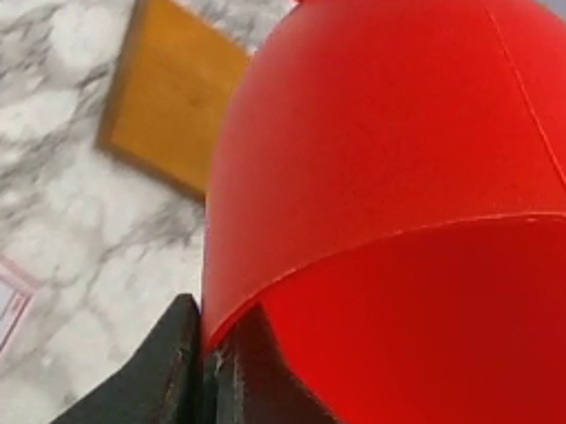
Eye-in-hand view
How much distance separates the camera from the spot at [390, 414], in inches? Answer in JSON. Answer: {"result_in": 6.7}
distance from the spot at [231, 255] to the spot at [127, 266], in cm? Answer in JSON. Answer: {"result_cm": 43.0}
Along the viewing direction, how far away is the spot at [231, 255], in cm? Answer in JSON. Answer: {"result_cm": 12.3}
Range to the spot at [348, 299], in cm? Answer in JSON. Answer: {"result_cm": 18.0}
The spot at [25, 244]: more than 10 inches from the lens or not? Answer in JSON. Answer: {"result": true}
